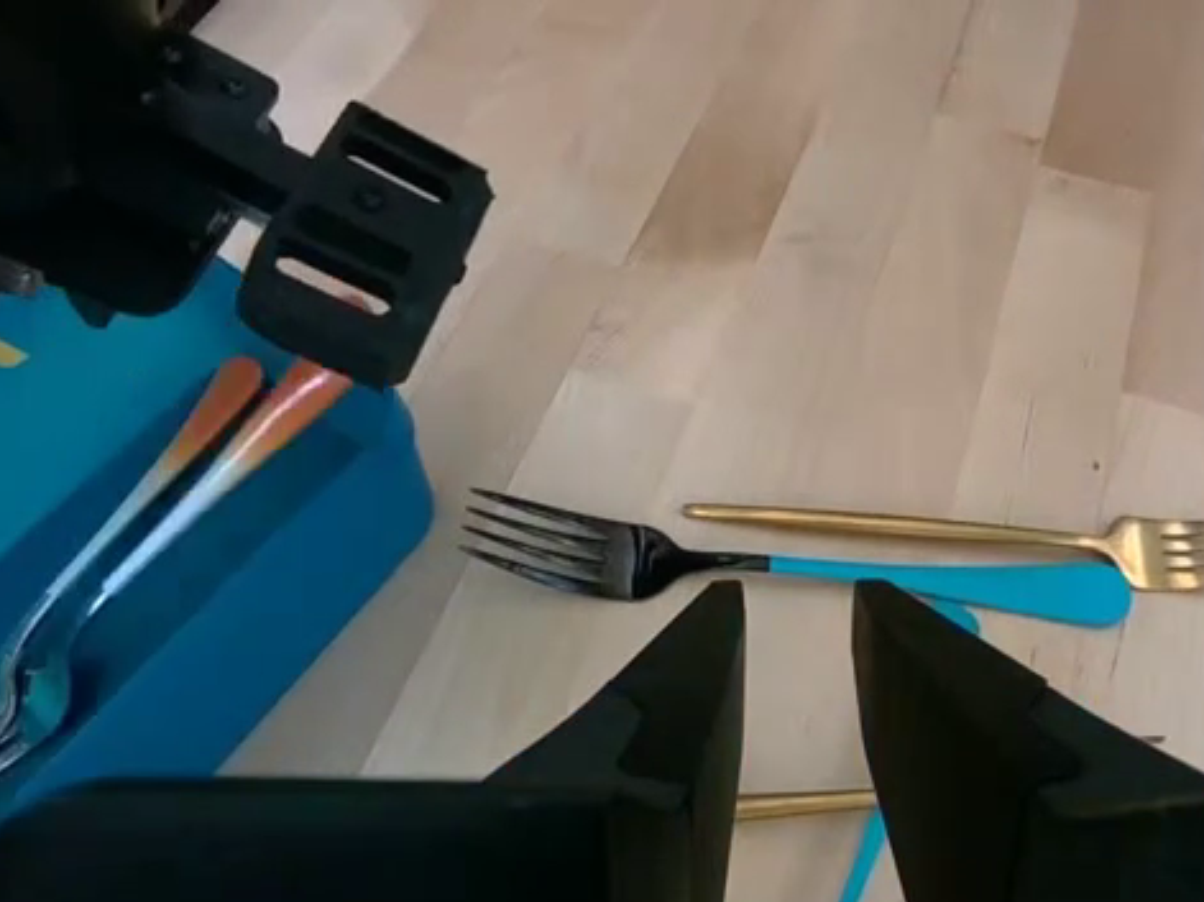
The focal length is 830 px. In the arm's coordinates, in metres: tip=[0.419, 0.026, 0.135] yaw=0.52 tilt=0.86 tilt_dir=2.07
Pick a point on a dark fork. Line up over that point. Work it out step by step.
Dark fork: pixel (563, 542)
Spot straight below the gripper: (748, 779)
Offset right in the picture ≈ -0.056 m
Offset up in the picture ≈ 0.070 m
Picture right, in the arm's axes = (cos(yaw), sin(yaw)) = (cos(0.52), sin(0.52)) = (0.868, 0.497)
Picture up, in the arm's axes = (-sin(yaw), cos(yaw)) = (-0.497, 0.868)
Move = offset right * picture right + offset up * picture up = -0.056 * (0.868, 0.497) + 0.070 * (-0.497, 0.868) = (-0.083, 0.033) m
Goal = tip + move = (0.419, 0.026) + (-0.083, 0.033) = (0.336, 0.059) m
Length of the move = sqrt((-0.083)^2 + 0.033^2) = 0.089 m
Lined up before the move (within 0.02 m)? 0.089 >= 0.02, so no
